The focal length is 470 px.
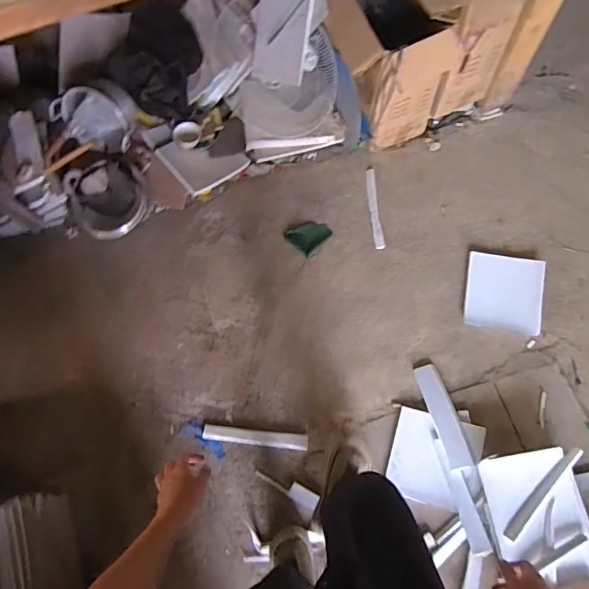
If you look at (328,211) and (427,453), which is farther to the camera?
(328,211)

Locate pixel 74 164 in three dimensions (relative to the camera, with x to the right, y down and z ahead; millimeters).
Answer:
(-684, -402, 1481)

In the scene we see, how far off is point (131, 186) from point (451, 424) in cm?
116.2

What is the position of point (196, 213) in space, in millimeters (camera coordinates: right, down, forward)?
(-310, -257, 1507)

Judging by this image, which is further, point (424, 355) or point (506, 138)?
point (506, 138)

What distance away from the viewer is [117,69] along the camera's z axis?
1437 millimetres

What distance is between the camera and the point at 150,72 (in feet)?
4.74

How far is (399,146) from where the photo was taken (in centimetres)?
159.4

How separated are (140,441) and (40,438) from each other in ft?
0.89

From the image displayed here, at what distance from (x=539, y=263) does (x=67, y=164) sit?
4.817ft

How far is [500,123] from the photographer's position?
5.270ft

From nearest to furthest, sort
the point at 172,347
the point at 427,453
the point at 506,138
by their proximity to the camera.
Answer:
1. the point at 427,453
2. the point at 172,347
3. the point at 506,138

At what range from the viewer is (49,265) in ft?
4.69

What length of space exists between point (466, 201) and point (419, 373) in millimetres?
595

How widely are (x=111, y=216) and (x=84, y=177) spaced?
0.15 meters

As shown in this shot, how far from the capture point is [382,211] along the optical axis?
4.986 ft

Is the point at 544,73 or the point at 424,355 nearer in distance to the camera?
the point at 424,355

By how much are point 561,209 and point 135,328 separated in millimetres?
1358

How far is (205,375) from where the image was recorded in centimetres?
133.8

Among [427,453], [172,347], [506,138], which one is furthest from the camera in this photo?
[506,138]

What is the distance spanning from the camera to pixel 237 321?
4.542 ft

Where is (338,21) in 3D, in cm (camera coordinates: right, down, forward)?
(11.4, -71.4, 126.1)

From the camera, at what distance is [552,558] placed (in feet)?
3.59
